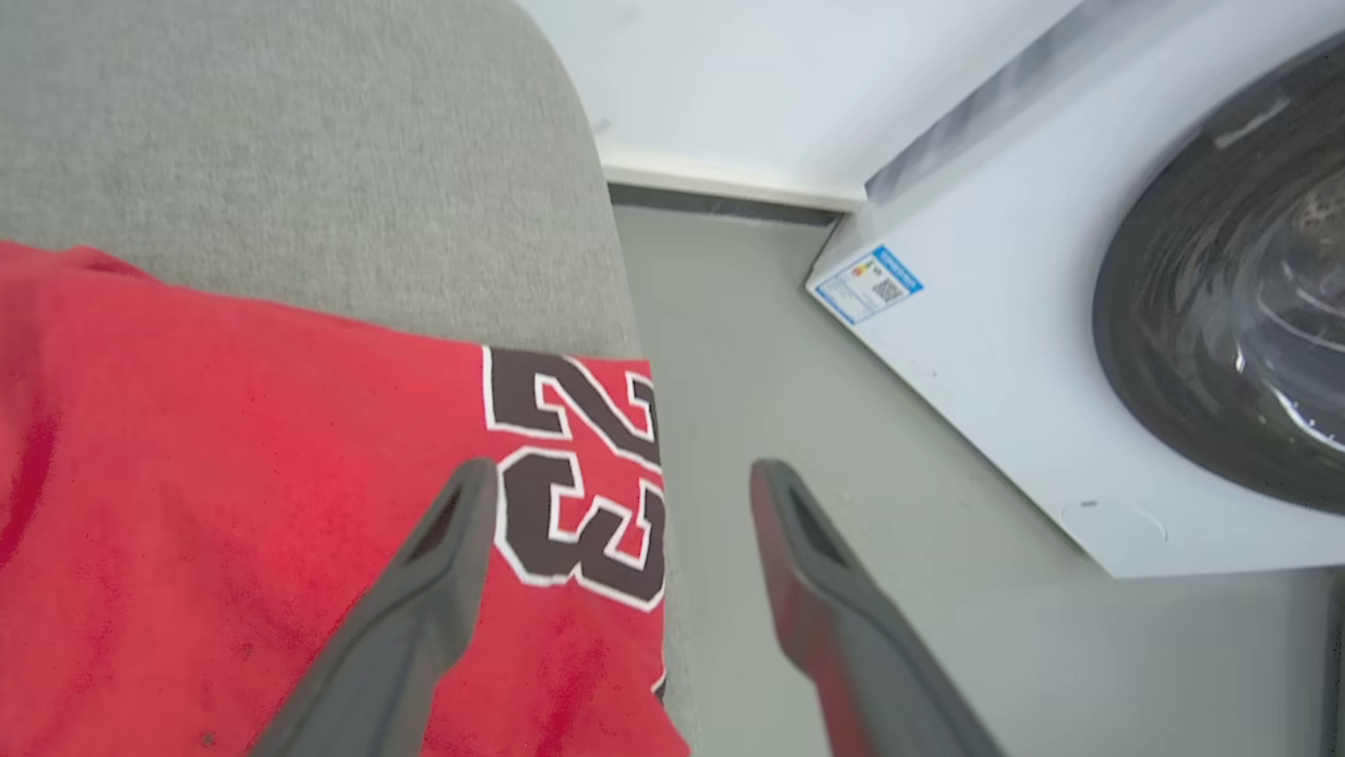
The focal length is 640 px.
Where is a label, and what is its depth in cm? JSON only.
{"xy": [877, 281], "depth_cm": 74.9}
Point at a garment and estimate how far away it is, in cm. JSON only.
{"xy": [108, 596], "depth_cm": 15.3}
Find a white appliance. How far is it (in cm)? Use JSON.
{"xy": [1274, 478], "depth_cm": 64.6}
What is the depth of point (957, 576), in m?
0.83
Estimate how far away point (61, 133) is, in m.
0.19
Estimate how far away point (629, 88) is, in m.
0.55
